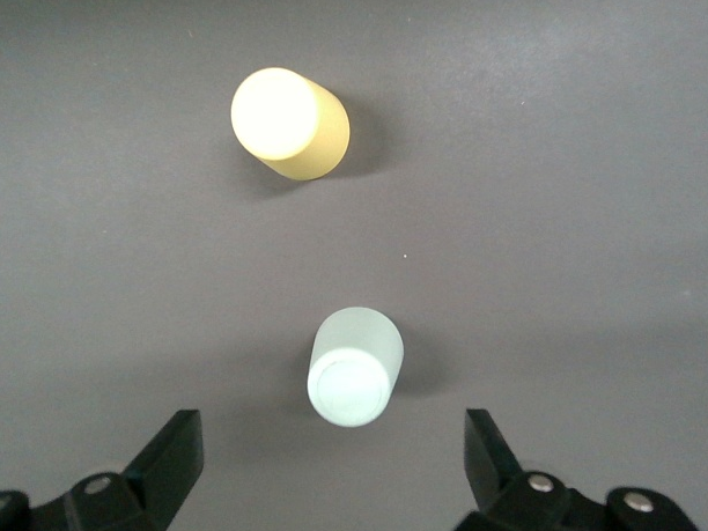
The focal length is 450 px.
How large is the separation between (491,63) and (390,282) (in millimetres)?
187

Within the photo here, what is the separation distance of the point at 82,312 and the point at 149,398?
97 mm

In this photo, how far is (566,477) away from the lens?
38.6 cm

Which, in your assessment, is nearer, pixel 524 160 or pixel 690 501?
pixel 524 160

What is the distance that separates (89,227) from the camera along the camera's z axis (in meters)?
0.383

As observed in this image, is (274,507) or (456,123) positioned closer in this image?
(456,123)

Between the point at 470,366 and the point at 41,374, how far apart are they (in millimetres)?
387

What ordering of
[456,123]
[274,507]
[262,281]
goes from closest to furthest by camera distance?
[456,123] < [262,281] < [274,507]

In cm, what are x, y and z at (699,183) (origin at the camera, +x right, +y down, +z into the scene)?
(26.7, -6.3, 34.3)

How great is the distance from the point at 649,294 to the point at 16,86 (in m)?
0.547

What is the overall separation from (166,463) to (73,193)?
0.337 meters

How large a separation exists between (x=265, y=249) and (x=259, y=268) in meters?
0.018

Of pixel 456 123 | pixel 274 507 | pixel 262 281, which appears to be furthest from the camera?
pixel 274 507

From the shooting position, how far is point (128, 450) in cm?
41.2

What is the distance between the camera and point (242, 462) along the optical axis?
40.6 centimetres

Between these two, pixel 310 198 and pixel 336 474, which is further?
pixel 336 474

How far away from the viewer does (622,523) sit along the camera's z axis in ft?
0.295

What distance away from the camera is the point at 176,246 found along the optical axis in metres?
0.380

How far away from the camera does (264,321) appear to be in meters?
0.385

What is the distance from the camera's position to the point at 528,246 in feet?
1.179

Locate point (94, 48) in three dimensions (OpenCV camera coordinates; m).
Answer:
(-0.211, -0.177, 0.360)

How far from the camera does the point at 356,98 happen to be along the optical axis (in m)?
0.352

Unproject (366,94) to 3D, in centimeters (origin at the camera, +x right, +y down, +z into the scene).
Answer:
(1.0, -13.4, 35.1)
